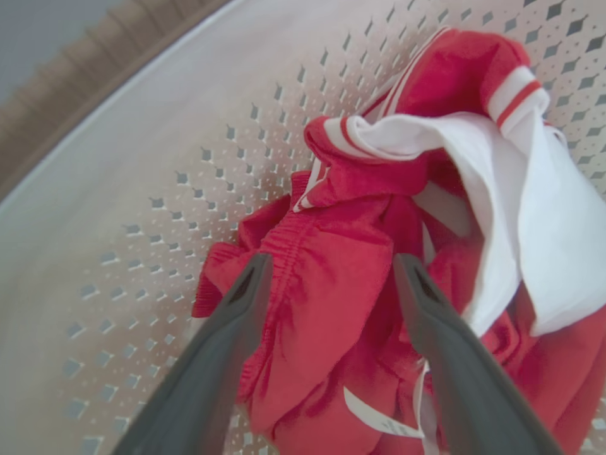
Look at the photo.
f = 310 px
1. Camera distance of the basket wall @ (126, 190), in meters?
0.122 m
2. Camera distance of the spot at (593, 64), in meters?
0.117 m
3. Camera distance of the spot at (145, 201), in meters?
0.133 m
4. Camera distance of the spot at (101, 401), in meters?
0.154 m
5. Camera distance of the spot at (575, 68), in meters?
0.123 m
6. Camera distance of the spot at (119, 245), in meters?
0.140 m
